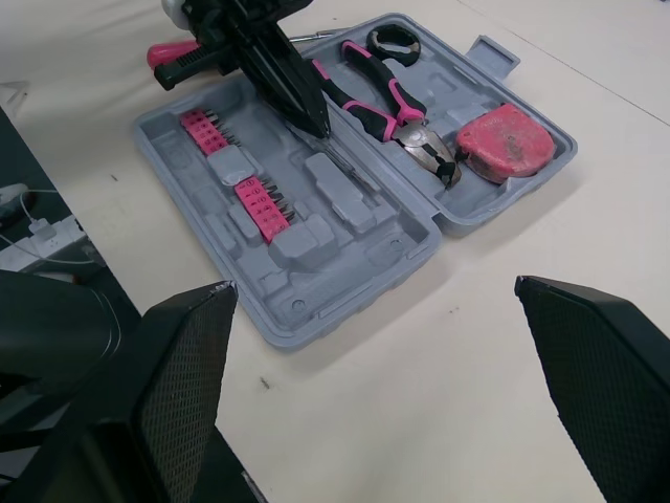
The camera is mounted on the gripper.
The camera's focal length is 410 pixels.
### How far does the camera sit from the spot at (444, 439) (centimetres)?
20.8

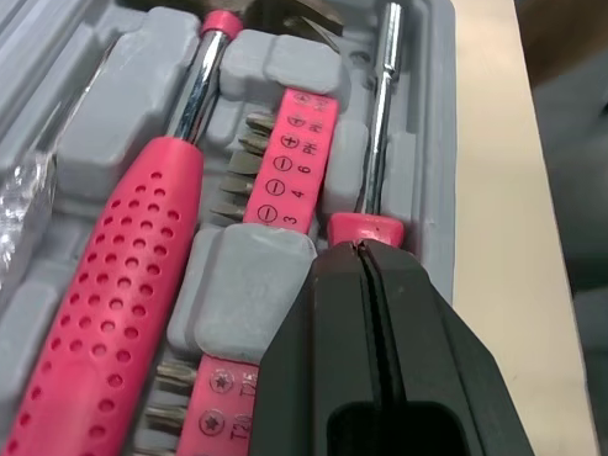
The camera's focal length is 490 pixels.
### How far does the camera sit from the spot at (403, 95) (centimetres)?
14.0

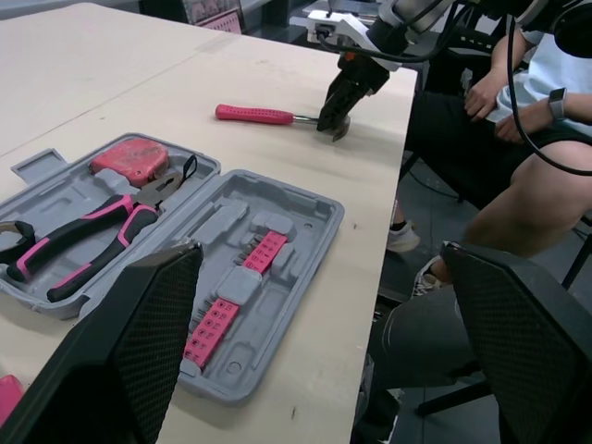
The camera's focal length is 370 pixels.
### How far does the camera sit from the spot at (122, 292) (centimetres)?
6.7

